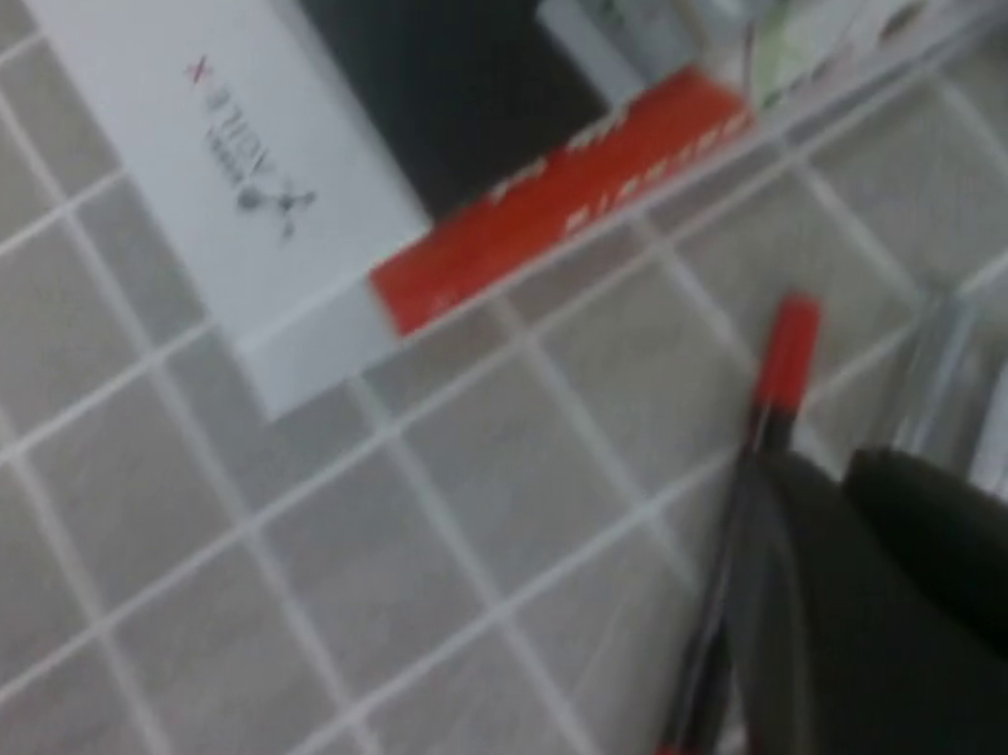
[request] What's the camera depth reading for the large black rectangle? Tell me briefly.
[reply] Roughly 28.2 centimeters.
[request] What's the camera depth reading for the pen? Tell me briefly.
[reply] Roughly 26.8 centimeters.
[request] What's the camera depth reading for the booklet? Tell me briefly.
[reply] Roughly 29.1 centimeters.
